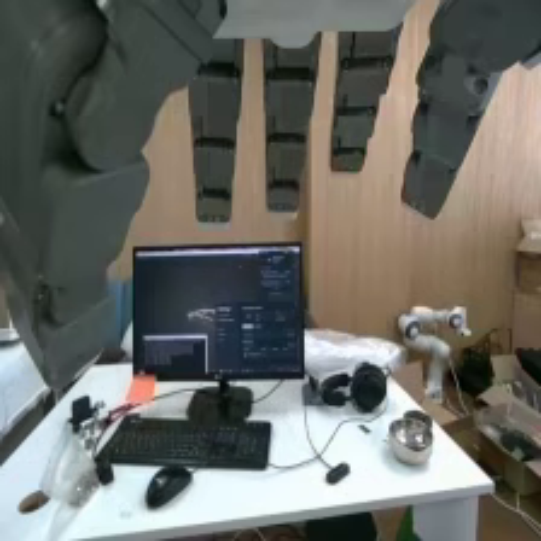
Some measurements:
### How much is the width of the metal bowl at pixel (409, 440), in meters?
~0.106 meters

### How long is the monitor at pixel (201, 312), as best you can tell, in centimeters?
~53.4 centimeters

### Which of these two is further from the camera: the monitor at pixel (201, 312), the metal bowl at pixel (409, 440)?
The monitor

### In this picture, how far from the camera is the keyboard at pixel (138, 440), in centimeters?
~89.7 centimeters

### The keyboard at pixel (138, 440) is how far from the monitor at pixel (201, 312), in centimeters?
~32.2 centimeters

